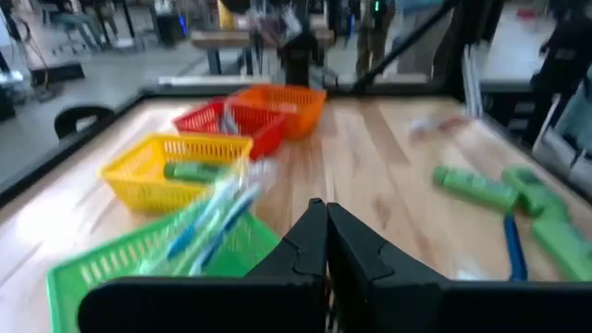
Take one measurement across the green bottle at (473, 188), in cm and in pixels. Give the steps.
True size ≈ 3.1 cm
Edges: (470, 198), (479, 175)
Apparent size = √((479 - 470)² + (198 - 175)²) = 25 px
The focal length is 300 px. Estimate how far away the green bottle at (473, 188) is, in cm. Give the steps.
Distance from the camera = focal length × true size / apparent size = 300 × 3.1 / 25 = 37.2 cm
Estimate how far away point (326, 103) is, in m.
0.706
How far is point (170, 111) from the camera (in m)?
0.677
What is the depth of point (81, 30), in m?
4.618
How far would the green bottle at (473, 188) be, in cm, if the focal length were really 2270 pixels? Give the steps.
Distance from the camera = focal length × true size / apparent size = 2270 × 3.1 / 25 = 281.5 cm
